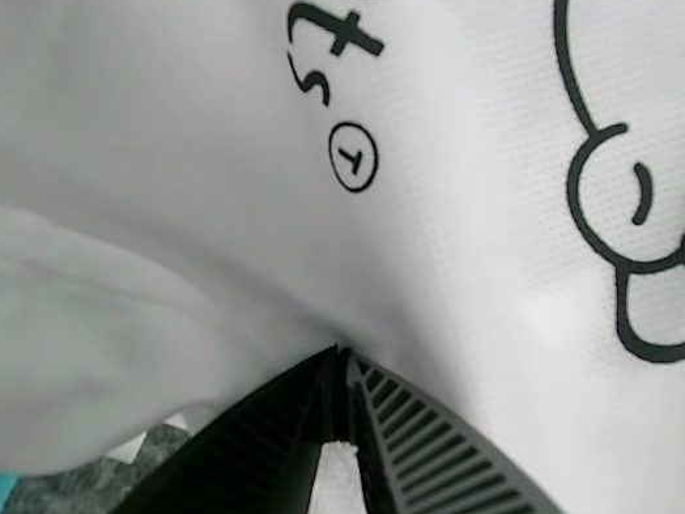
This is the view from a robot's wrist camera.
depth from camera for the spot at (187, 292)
Roughly 149 millimetres.
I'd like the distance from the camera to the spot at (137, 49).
Roughly 131 millimetres.
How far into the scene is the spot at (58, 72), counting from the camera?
Roughly 134 millimetres.
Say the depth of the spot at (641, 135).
Roughly 137 millimetres.
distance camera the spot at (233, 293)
Roughly 149 millimetres.
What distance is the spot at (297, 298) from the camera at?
Roughly 149 millimetres.
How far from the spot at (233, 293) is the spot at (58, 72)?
Roughly 63 millimetres.
